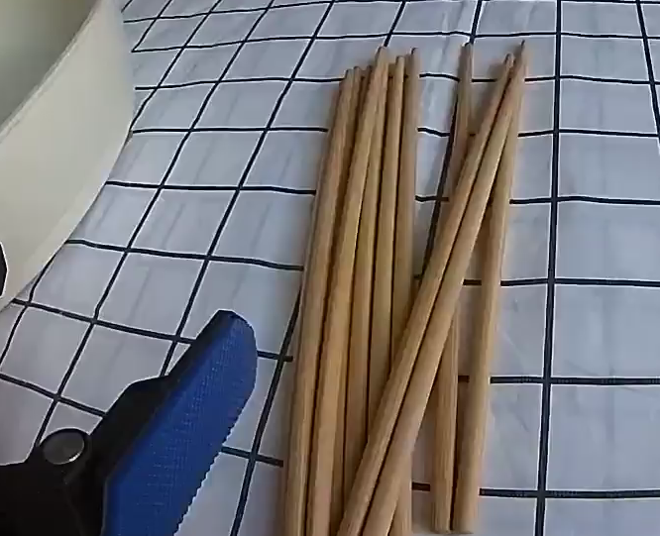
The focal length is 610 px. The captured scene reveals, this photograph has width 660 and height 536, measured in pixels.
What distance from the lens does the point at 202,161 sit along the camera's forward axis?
0.986 feet

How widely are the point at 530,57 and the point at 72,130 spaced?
0.228 metres

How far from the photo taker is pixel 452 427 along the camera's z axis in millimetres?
187

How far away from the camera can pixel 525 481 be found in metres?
0.173

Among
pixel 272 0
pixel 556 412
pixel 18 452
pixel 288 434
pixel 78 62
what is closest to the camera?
pixel 556 412

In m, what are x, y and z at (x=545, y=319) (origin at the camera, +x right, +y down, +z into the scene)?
(0.073, 0.019, 0.202)

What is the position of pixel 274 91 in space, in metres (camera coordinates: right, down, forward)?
(-0.032, -0.092, 0.318)

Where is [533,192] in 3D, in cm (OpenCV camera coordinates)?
(8.2, -3.0, 23.5)

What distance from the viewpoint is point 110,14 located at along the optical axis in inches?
11.11

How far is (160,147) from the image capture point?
317 millimetres

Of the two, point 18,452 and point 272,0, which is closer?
point 18,452

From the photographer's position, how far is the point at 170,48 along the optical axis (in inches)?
14.93

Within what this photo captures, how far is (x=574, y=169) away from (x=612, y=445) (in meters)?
0.119

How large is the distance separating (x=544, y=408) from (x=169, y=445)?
13.3 centimetres

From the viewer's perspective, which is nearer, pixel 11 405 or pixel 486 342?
pixel 486 342

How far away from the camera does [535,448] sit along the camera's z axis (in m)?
0.178

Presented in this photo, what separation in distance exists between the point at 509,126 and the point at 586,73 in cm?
5.6

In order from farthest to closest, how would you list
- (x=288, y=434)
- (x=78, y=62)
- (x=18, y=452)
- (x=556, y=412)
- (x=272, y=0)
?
(x=272, y=0) > (x=78, y=62) > (x=18, y=452) > (x=288, y=434) > (x=556, y=412)

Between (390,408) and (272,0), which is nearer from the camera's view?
(390,408)

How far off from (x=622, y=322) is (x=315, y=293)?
109mm

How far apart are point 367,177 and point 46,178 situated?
0.146 meters

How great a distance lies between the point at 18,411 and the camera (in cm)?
23.8

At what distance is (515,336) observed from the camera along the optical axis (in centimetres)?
20.2
